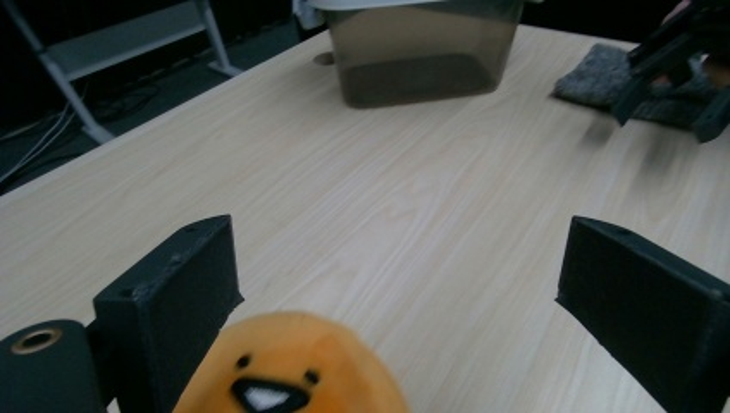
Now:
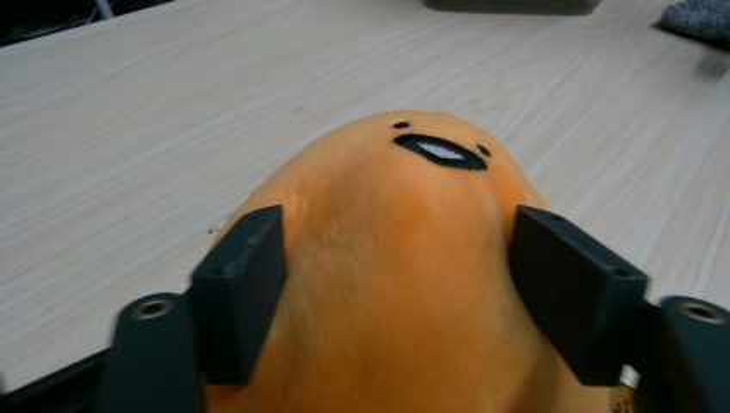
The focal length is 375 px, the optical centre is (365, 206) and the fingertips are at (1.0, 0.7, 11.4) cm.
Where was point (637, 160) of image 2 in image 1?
[529, 252]
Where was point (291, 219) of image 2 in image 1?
out of view
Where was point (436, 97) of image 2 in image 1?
[351, 211]
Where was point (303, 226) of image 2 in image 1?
out of view
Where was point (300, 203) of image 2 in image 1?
out of view
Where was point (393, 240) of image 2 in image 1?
out of view
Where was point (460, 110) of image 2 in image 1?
[372, 223]
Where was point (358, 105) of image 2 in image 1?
[281, 233]
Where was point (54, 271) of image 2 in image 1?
out of view
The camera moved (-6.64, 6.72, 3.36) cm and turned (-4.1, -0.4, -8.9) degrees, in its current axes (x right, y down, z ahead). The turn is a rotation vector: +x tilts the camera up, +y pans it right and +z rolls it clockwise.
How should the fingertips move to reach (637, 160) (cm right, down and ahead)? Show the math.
Match in image 1: (529, 252)
Lens distortion: small
With the camera's turn undone = (529, 252) rotated by (4.1, 0.4, 8.9) degrees = (524, 250)
Parallax in x = 524 − 637 = -113 px
Pixels from centre = 524 − 365 = 159 px
Depth = (focal length × move right − pixels from centre × move ahead) / parallax = (375 × (-6.64) − 159 × 3.36) / (-113) = (-2490 − 534.24) / (-113) = -3024.24 / (-113) = 26.8 cm
Right of the camera ≈ 19.8 cm
Down from the camera ≈ -3.3 cm
From the fingertips = (right, down, depth) − fingertips = (19.8, -3.3, 26.8) − (1.0, 0.7, 11.4) = (18.8, -4.0, 15.4) cm
Between the fingers? no
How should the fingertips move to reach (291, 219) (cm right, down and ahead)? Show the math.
Match in image 1: out of view, so can't triangulate
Estimated depth ≈ 10.2 cm
Right of the camera = (x − centre x) × depth / focal length = (291 − 365) × 10.2 / 375 = -2.0 cm
Down from the camera = (y − centre y) × depth / focal length = (219 − 206) × 10.2 / 375 = 0.4 cm
From the fingertips = (right, down, depth) − fingertips = (-2.0, 0.4, 10.2) − (1.0, 0.7, 11.4) = (-3.0, -0.3, -1.2) cm
Between the fingers? maybe
